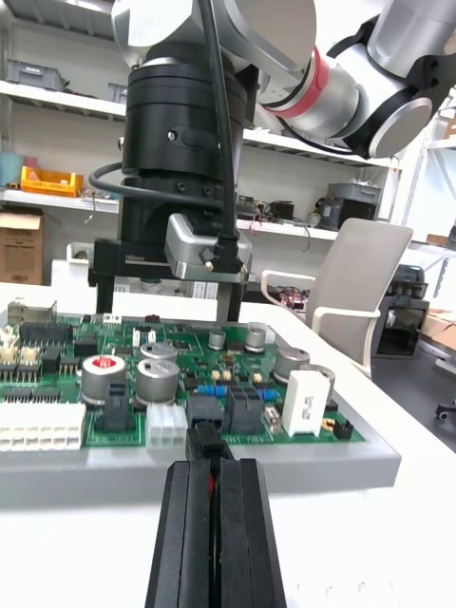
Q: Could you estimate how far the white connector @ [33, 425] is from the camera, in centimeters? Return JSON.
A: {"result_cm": 13.0}
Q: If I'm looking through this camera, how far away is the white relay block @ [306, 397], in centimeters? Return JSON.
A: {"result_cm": 16.3}
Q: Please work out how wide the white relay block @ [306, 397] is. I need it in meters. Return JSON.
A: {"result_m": 0.018}
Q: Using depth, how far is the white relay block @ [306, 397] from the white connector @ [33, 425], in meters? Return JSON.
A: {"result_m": 0.108}
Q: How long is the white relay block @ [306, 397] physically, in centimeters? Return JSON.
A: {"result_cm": 2.8}
